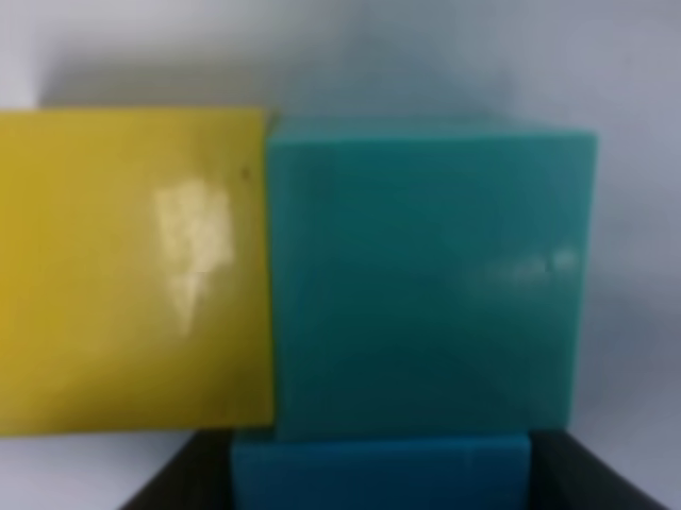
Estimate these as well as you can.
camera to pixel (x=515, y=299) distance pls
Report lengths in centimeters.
approx. 8.5 centimeters
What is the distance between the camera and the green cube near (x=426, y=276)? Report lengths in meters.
approx. 0.083 meters
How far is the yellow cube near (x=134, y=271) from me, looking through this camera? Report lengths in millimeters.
approx. 81 millimeters
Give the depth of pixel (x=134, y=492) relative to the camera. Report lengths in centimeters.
approx. 10.1 centimeters
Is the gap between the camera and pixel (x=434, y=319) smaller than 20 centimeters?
yes
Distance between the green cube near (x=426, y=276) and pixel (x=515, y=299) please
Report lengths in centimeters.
approx. 1.2 centimeters
